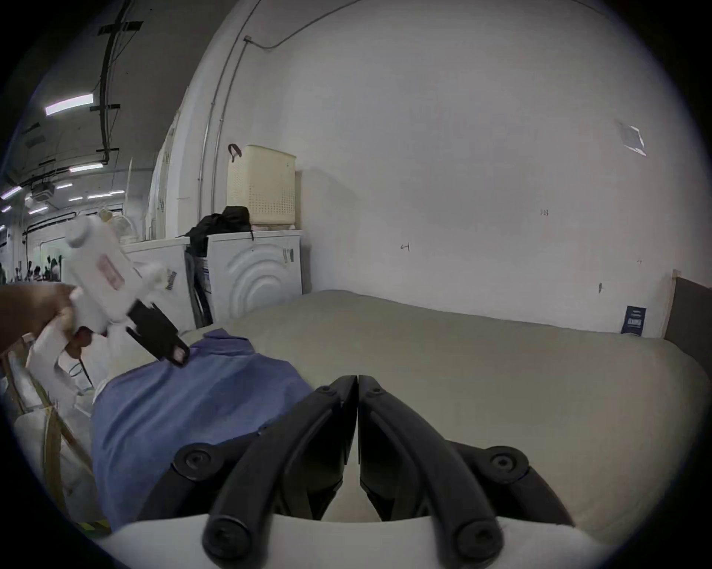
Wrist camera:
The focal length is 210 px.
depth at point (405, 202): 93.1 centimeters.
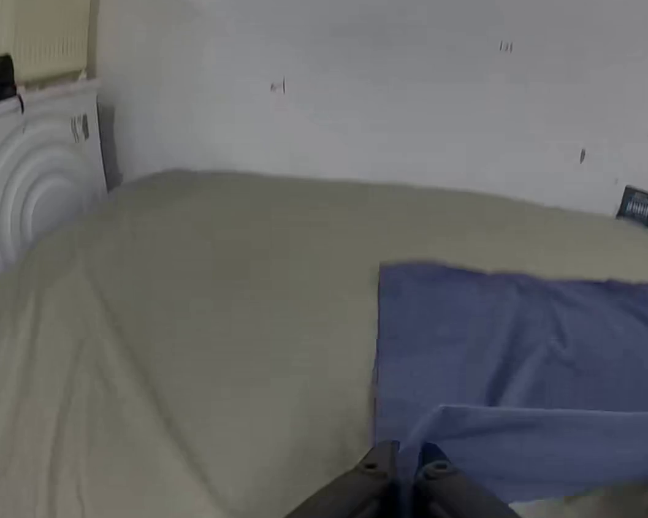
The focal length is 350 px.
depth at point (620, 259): 57.8 centimeters.
